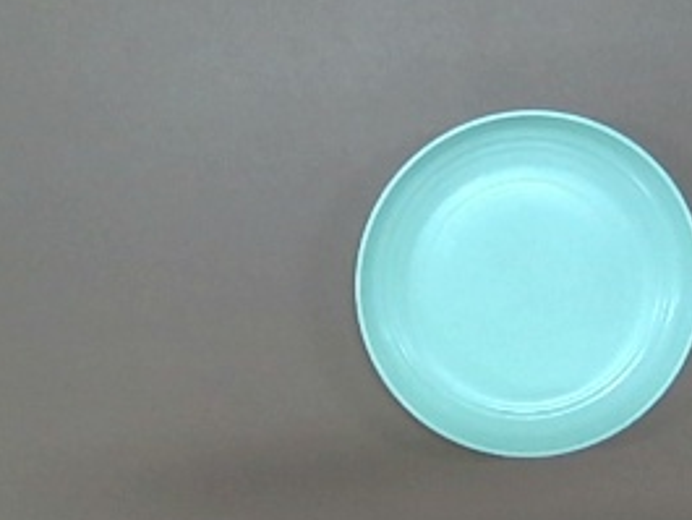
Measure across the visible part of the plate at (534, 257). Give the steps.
True size ≈ 19.7 cm
Edges: (530, 111), (530, 455)
Size in the image = 455 - 111 = 344 px
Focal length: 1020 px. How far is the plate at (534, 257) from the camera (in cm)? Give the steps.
Depth = focal length * true size / size in the image = 1020 * 19.7 / 344 = 58.4 cm
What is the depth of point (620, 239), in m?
0.585
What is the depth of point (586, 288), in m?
0.590
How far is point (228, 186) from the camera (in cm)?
58.9
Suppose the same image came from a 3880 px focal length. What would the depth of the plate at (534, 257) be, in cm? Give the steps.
Depth = focal length * true size / size in the image = 3880 * 19.7 / 344 = 222.2 cm
